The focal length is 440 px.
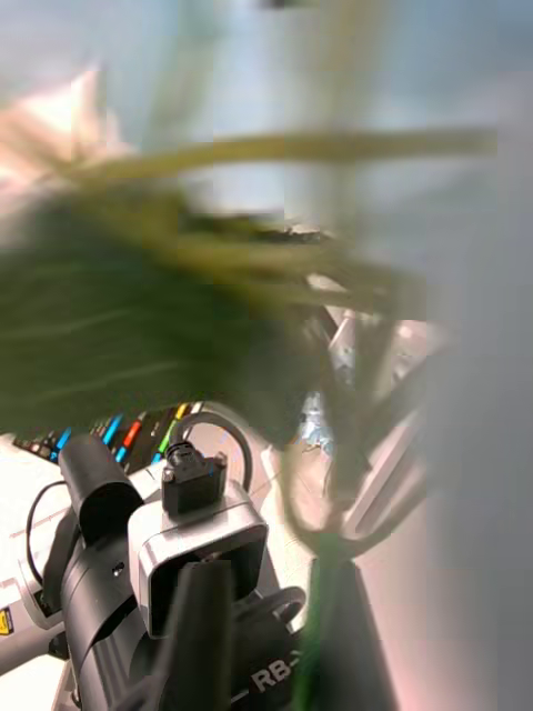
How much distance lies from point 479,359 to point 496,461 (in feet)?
0.441

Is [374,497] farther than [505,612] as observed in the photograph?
Yes

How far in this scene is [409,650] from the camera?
1.760 ft

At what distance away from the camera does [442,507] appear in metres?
0.600

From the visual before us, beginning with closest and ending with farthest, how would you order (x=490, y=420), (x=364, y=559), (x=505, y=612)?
(x=505, y=612), (x=490, y=420), (x=364, y=559)

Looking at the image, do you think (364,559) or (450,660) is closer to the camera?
(450,660)

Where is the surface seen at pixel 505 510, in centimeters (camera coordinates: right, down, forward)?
(29.2, 18.3, 51.5)

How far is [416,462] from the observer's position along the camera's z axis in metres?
0.688

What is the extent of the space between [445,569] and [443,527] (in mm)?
54

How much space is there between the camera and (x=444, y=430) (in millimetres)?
658

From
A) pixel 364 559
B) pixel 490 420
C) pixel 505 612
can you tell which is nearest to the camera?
pixel 505 612

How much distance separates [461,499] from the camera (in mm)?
579

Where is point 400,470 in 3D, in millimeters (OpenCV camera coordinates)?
(228, 185, 711)

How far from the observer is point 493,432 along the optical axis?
58.3cm

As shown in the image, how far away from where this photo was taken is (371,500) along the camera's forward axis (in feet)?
2.394

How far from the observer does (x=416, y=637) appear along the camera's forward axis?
537 mm

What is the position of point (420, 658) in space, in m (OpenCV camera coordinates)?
(0.191, 0.362, 0.518)

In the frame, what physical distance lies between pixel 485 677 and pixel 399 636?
0.427 feet

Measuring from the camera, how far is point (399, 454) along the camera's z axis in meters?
0.702

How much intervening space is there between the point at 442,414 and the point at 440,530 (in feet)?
0.539

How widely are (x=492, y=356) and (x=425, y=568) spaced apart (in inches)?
11.53

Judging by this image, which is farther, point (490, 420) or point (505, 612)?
point (490, 420)

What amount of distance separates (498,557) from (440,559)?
8.4cm
